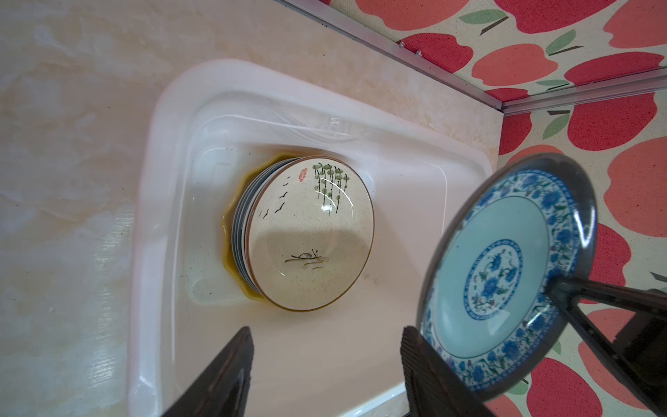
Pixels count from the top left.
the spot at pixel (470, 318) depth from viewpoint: 0.153m
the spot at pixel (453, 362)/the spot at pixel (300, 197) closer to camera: the spot at pixel (453, 362)
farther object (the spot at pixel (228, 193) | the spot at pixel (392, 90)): the spot at pixel (392, 90)
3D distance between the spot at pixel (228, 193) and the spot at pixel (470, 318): 0.266m
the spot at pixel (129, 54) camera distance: 0.227m
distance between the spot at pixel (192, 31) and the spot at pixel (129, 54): 0.066m
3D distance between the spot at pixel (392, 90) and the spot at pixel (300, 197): 0.268m
